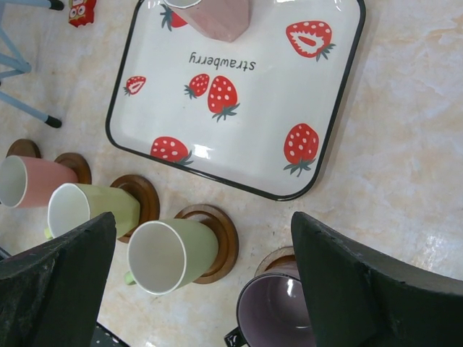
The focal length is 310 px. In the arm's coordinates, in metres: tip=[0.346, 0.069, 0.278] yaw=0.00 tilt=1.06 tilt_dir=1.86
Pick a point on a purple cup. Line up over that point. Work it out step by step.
Purple cup: at (273, 322)
Spot straight below the gripper: (303, 216)
Gap right in the image ≈ -0.033 m
Gap up in the image ≈ -0.122 m
Image right, in the arm's axes = (cos(yaw), sin(yaw)) = (cos(0.00), sin(0.00)) = (1.000, 0.000)
Image up, in the arm's axes = (-sin(yaw), cos(yaw)) = (0.000, 1.000)
Move = gap right × image right + gap up × image up = -0.033 × (1.000, 0.000) + (-0.122) × (0.000, 1.000) = (-0.033, -0.122) m
Goal = tip + move = (0.346, 0.069) + (-0.033, -0.122) = (0.313, -0.053) m
Length of the move = √((-0.033)² + (-0.122)²) = 0.126 m
Lined up already (within 0.02 m)? 0.126 ≥ 0.02, so no
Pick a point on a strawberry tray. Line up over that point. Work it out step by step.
Strawberry tray: at (223, 108)
Spot straight below the gripper: (303, 216)
Gap right in the image ≈ -0.104 m
Gap up in the image ≈ 0.151 m
Image right, in the arm's axes = (cos(yaw), sin(yaw)) = (cos(0.00), sin(0.00)) = (1.000, 0.000)
Image up, in the arm's axes = (-sin(yaw), cos(yaw)) = (0.000, 1.000)
Move = gap right × image right + gap up × image up = -0.104 × (1.000, 0.000) + 0.151 × (0.000, 1.000) = (-0.104, 0.151) m
Goal = tip + move = (0.346, 0.069) + (-0.104, 0.151) = (0.242, 0.220) m
Length of the move = √((-0.104)² + 0.151²) = 0.183 m
Lined up already (within 0.02 m)? 0.183 ≥ 0.02, so no
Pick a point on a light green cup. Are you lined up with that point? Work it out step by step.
Light green cup: at (171, 253)
Spot straight below the gripper: (303, 216)
Gap right in the image ≈ -0.153 m
Gap up in the image ≈ -0.047 m
Image right, in the arm's axes = (cos(yaw), sin(yaw)) = (cos(0.00), sin(0.00)) = (1.000, 0.000)
Image up, in the arm's axes = (-sin(yaw), cos(yaw)) = (0.000, 1.000)
Move = gap right × image right + gap up × image up = -0.153 × (1.000, 0.000) + (-0.047) × (0.000, 1.000) = (-0.153, -0.047) m
Goal = tip + move = (0.346, 0.069) + (-0.153, -0.047) = (0.193, 0.022) m
Length of the move = √((-0.153)² + (-0.047)²) = 0.160 m
Lined up (within 0.02 m)? 0.160 ≥ 0.02, so no
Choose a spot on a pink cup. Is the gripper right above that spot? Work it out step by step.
Pink cup: at (31, 176)
Spot straight below the gripper: (303, 216)
Gap right in the image ≈ -0.382 m
Gap up in the image ≈ 0.058 m
Image right, in the arm's axes = (cos(yaw), sin(yaw)) = (cos(0.00), sin(0.00)) = (1.000, 0.000)
Image up, in the arm's axes = (-sin(yaw), cos(yaw)) = (0.000, 1.000)
Move = gap right × image right + gap up × image up = -0.382 × (1.000, 0.000) + 0.058 × (0.000, 1.000) = (-0.382, 0.058) m
Goal = tip + move = (0.346, 0.069) + (-0.382, 0.058) = (-0.036, 0.127) m
Length of the move = √((-0.382)² + 0.058²) = 0.386 m
Lined up (within 0.02 m)? 0.386 ≥ 0.02, so no
